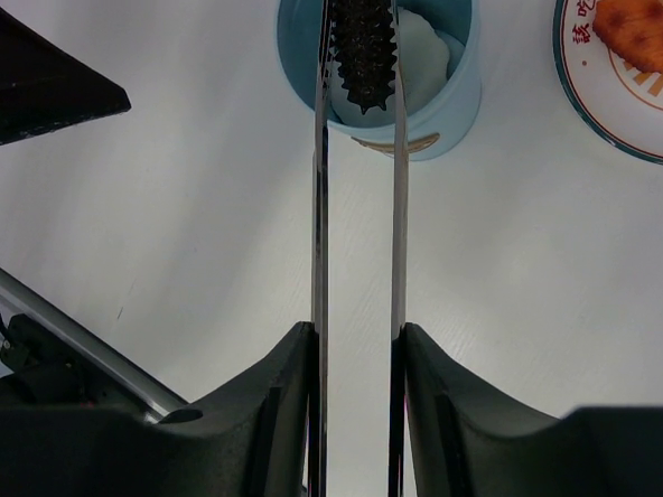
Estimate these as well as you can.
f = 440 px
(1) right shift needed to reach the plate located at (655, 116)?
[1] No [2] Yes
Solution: 2
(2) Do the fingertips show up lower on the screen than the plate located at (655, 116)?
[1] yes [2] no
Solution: 1
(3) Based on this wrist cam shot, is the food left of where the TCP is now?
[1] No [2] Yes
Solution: 1
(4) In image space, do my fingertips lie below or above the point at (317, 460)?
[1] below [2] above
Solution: 2
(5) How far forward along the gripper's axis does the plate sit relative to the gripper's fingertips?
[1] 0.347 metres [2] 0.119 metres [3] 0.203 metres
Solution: 3
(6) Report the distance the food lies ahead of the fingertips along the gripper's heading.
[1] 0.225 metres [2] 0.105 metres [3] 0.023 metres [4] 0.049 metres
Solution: 1
